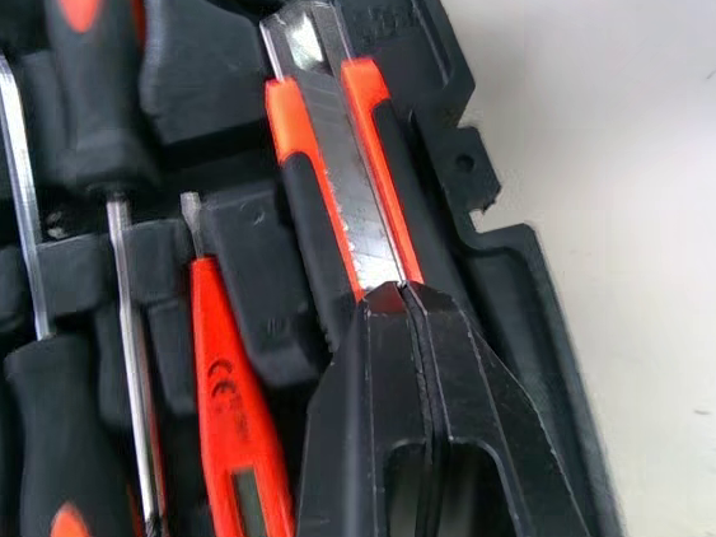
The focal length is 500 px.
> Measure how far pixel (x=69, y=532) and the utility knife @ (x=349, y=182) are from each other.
around 9.9 centimeters
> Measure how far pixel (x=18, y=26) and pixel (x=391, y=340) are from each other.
around 16.0 centimeters
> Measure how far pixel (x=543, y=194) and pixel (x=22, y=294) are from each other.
around 14.5 centimeters
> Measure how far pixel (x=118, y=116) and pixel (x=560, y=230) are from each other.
around 12.7 centimeters
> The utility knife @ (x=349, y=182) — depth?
around 12.0 centimeters
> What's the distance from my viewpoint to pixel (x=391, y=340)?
around 7.2 centimeters
